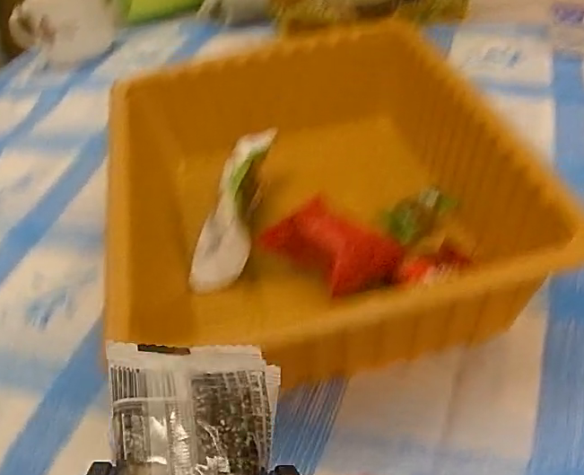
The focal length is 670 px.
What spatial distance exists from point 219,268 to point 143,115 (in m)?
0.145

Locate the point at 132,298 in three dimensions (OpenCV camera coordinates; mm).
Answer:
(-69, 26, 284)

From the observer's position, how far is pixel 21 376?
34.1 centimetres

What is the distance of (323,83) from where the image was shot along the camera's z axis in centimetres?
47.1

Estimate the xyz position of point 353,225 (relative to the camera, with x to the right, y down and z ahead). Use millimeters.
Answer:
(32, -6, 349)

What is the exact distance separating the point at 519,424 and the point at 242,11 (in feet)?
1.676

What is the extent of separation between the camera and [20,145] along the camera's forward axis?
560 millimetres

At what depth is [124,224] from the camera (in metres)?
0.322

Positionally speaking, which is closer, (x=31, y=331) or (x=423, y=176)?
(x=31, y=331)

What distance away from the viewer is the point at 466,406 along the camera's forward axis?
0.289 m

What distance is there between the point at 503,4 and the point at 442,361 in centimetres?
46.9

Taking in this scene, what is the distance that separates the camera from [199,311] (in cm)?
35.9

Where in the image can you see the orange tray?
[509,202]

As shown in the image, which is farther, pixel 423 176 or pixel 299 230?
pixel 423 176

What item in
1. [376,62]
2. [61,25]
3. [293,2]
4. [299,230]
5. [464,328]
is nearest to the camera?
[464,328]

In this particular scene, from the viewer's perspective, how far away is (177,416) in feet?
0.469

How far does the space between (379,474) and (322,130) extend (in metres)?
0.278

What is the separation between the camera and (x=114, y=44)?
2.330 ft
